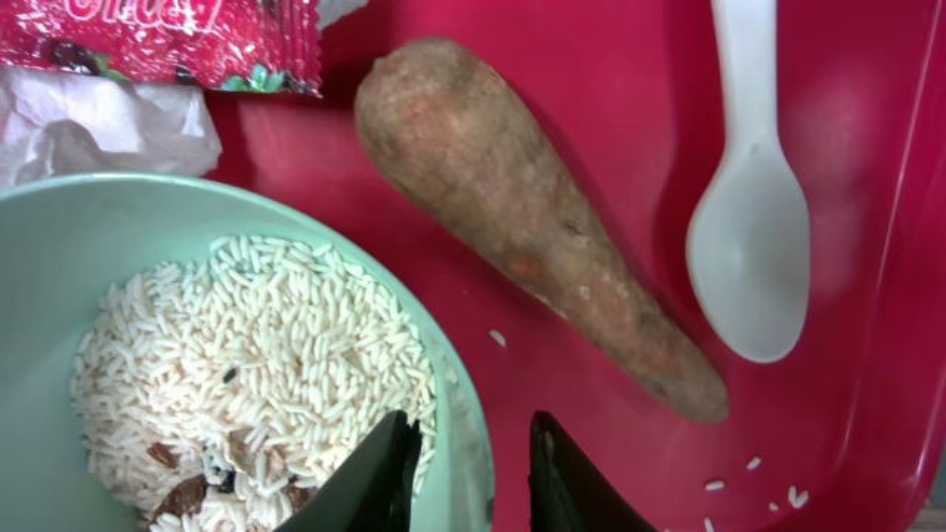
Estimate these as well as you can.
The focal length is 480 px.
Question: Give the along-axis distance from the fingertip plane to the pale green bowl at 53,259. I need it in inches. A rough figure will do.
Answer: ~1 inch

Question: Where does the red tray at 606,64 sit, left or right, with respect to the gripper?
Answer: right

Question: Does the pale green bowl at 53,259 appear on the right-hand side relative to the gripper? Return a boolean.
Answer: false

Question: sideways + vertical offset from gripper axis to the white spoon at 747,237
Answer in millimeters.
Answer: 71 millimeters right, 25 millimeters up

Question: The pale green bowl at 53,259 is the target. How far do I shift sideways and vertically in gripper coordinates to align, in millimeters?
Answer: 92 millimeters left, 28 millimeters up

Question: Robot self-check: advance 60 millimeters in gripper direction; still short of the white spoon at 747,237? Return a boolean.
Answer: false

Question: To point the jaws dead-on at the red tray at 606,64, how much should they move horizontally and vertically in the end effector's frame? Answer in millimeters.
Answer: 34 millimeters right, 65 millimeters up

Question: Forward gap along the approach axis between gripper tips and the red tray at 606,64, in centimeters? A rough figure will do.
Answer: ~6 centimeters

